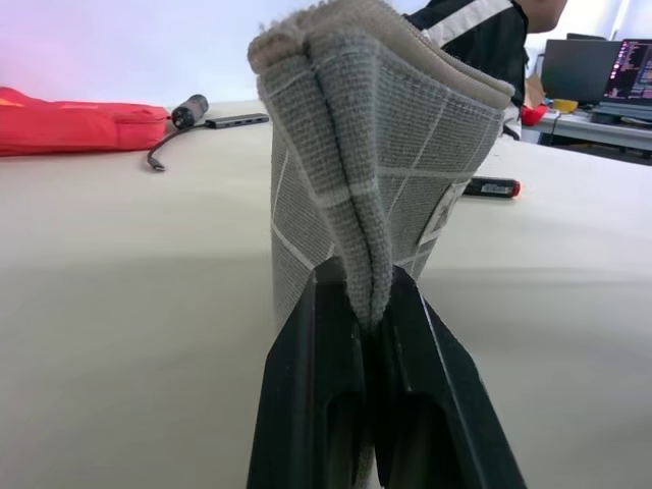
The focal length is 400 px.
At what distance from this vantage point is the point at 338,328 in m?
0.06

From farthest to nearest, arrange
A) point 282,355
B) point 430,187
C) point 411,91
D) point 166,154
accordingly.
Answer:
point 166,154 > point 430,187 > point 411,91 > point 282,355

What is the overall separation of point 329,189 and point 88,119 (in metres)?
0.44

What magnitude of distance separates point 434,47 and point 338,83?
0.04 m

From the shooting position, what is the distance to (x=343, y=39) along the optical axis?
6.0cm

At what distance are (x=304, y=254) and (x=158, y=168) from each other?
330 millimetres

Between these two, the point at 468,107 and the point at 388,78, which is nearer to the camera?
the point at 388,78

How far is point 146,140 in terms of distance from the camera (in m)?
0.45

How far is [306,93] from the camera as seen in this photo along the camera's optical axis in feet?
0.20

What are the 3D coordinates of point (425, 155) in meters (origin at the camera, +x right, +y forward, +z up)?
(0.027, 0.107, 0.024)

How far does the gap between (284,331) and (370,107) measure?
0.126 ft

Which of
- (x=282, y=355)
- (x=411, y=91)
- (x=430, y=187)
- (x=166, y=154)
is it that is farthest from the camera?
(x=166, y=154)

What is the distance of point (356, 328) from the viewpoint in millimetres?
63

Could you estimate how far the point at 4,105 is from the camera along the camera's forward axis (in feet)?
1.26

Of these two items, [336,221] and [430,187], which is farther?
[430,187]

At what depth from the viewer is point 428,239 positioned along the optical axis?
0.14m

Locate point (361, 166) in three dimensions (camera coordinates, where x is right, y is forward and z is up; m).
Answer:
(0.006, 0.063, 0.012)

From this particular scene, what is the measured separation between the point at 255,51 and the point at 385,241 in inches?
1.43

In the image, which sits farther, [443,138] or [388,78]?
[443,138]

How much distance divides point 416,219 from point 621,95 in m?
1.42

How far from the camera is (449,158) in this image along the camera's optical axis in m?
0.12

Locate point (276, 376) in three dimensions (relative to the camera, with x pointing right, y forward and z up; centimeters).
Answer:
(-0.7, 5.9, -1.9)

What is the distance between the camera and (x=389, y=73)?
7.6cm
